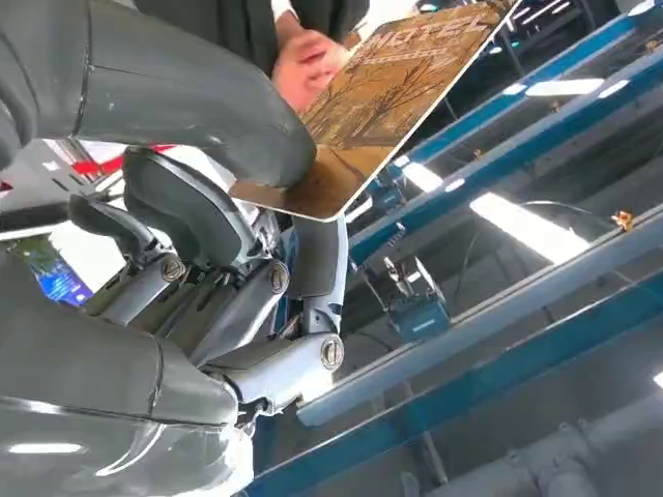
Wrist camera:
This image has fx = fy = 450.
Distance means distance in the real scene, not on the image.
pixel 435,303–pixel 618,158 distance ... 2.09 meters
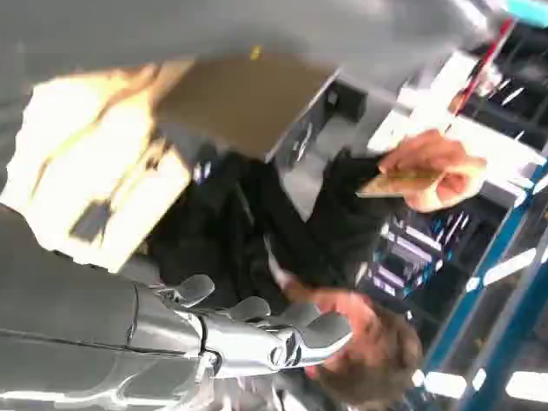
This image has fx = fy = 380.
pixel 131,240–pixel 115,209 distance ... 0.10 meters
